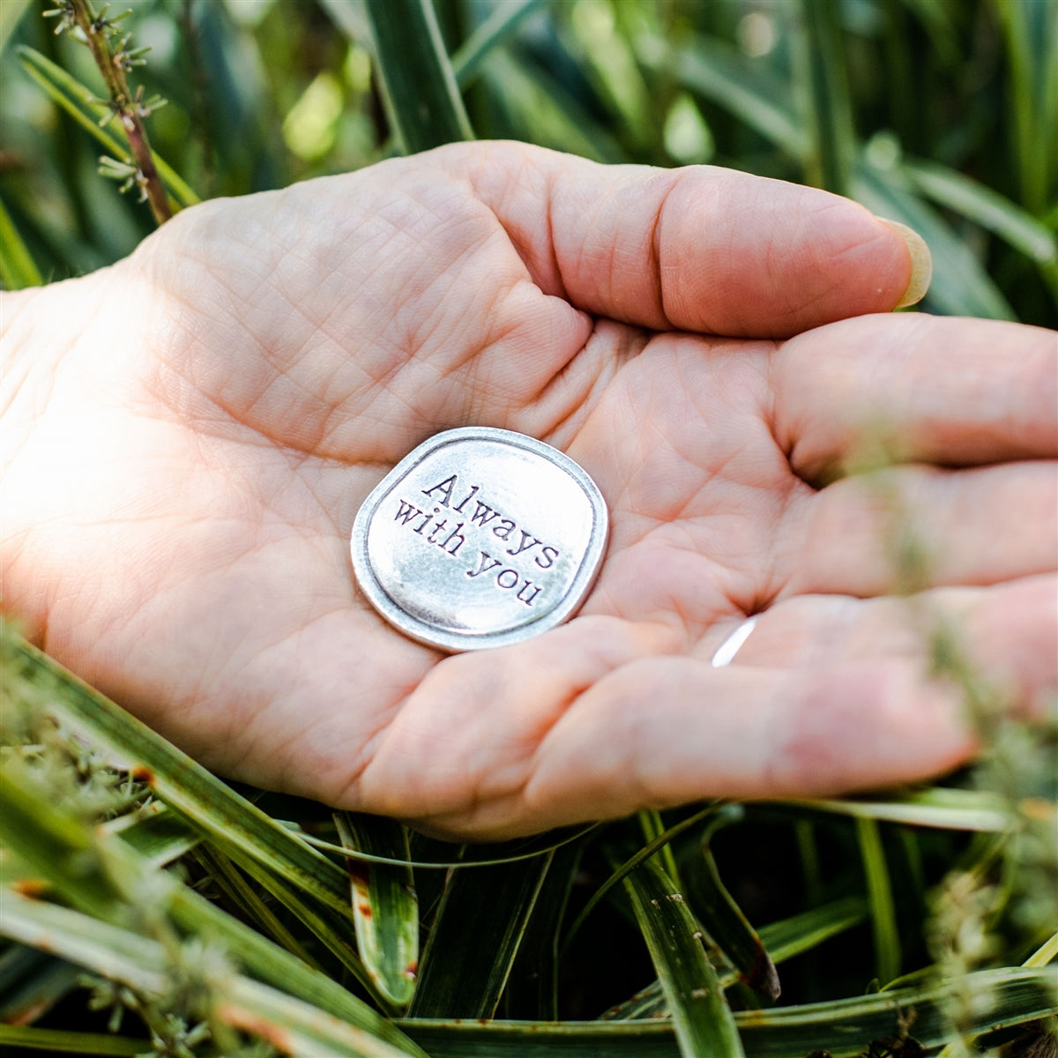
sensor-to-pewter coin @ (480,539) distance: 16.8 cm
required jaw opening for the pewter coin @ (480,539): 3.0 cm
